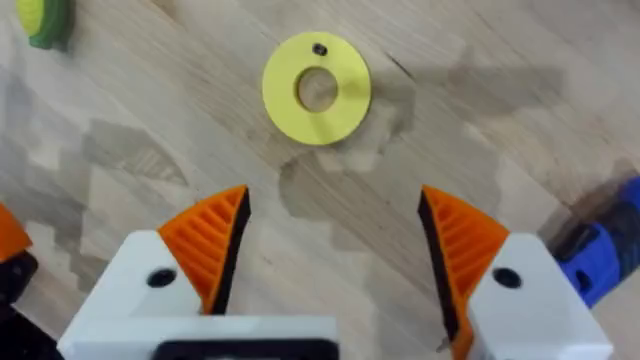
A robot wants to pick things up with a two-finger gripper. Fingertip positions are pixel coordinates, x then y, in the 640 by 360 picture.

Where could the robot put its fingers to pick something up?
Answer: [[317, 87], [321, 19]]

